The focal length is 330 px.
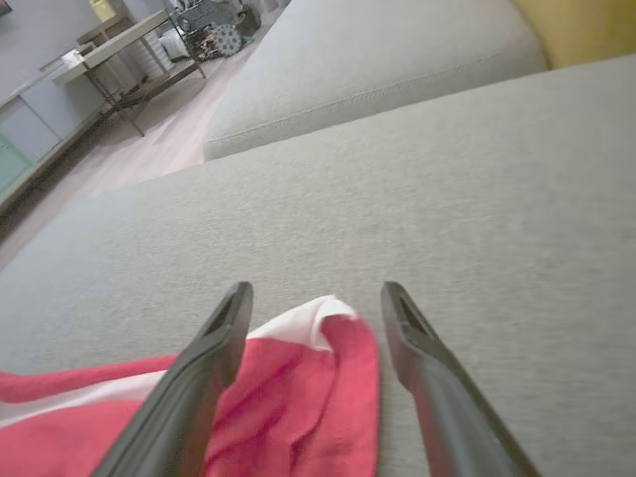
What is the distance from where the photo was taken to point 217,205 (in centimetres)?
31.4

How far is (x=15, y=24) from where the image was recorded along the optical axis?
6.969 ft

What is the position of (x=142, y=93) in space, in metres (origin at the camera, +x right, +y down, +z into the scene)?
(-1.278, -1.052, 2.422)

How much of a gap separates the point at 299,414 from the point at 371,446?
0.04m

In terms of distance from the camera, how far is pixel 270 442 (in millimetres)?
140

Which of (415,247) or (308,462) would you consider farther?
(415,247)

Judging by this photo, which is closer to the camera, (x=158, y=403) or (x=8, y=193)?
(x=158, y=403)

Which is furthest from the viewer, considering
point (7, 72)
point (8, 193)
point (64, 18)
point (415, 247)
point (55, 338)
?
point (64, 18)

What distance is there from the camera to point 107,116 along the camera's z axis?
8.578 feet

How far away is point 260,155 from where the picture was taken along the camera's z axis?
0.36 metres

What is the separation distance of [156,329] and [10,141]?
7.484 feet

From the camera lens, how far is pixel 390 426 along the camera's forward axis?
0.13 m

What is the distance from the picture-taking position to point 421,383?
0.07 m

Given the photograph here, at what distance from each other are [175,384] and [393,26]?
0.61 metres

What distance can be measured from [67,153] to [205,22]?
142.9 cm

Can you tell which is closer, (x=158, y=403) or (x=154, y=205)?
(x=158, y=403)

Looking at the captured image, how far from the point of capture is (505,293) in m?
0.15

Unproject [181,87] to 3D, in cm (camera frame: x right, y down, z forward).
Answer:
(-99.7, -110.3, 244.7)

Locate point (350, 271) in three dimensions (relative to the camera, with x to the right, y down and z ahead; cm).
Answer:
(2.0, 2.0, 19.3)

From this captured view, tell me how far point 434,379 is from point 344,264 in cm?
12.9

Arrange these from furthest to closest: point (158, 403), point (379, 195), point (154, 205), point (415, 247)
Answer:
point (154, 205) > point (379, 195) > point (415, 247) > point (158, 403)

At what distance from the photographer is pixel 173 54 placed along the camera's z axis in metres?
3.07

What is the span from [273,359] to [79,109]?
2.69 meters
